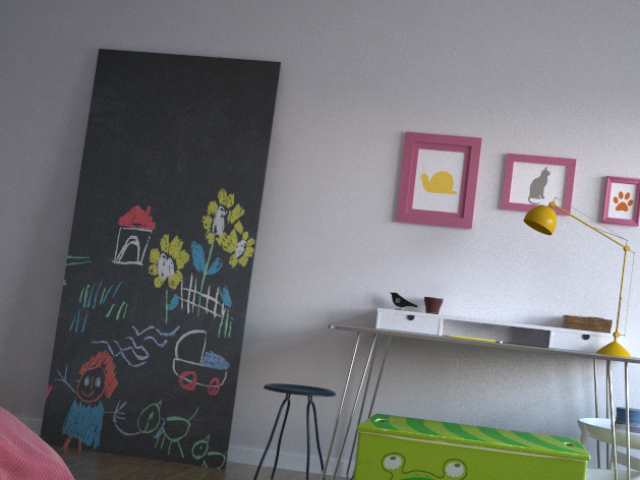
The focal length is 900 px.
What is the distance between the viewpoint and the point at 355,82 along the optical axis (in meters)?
4.56

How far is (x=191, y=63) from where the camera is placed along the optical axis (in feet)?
15.4

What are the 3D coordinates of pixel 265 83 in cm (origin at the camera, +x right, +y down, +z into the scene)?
(-27, -77, 460)

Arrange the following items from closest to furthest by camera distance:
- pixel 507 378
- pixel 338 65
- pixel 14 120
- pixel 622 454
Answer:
1. pixel 622 454
2. pixel 507 378
3. pixel 338 65
4. pixel 14 120

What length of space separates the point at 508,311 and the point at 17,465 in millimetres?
2537

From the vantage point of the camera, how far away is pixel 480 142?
438 centimetres

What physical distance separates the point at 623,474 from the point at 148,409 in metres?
2.25

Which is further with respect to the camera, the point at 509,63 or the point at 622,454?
the point at 509,63

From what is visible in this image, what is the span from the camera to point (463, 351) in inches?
170

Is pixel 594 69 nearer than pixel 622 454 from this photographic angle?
No

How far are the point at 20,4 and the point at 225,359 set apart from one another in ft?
7.15

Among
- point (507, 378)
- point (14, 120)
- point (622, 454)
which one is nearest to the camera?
point (622, 454)

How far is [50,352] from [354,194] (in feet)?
5.85

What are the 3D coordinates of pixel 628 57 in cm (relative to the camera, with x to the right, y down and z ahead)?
(146, -86, 431)

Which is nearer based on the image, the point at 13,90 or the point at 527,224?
the point at 527,224

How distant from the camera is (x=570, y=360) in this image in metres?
4.21

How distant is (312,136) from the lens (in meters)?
4.57

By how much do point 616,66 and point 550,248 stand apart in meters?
0.91

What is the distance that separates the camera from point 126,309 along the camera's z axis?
14.8ft

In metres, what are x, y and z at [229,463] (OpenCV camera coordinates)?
(-0.45, 1.11, 4.44)

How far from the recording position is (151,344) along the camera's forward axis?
4454mm

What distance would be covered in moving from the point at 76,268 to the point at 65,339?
35 cm

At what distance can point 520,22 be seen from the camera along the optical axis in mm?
4425
